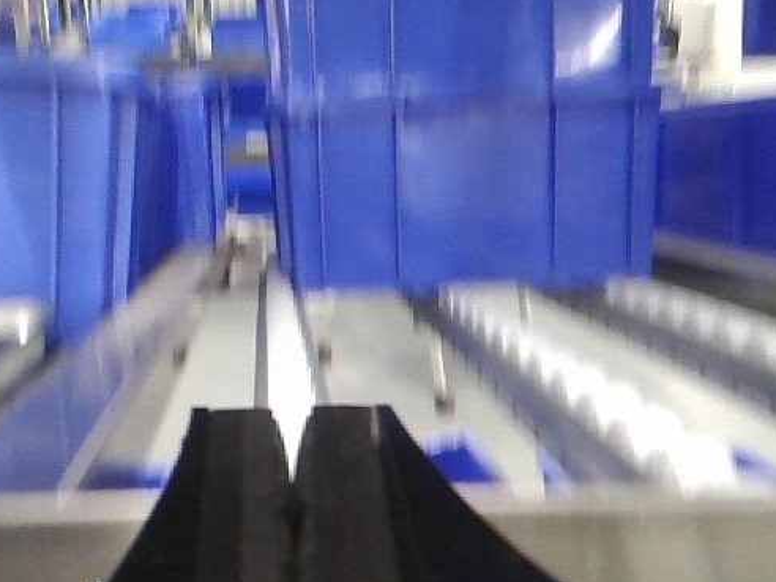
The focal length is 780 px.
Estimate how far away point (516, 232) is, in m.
0.67
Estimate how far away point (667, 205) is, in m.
0.91
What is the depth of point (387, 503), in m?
0.09
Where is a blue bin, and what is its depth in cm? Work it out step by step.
Pixel: (464, 103)
Edges: (270, 92), (653, 92)
Apparent size = 653 - 270 = 383 px
Physical size ≈ 31.9 cm
Distance = focal length · physical size / apparent size = 780 · 31.9 / 383 = 65.0 cm
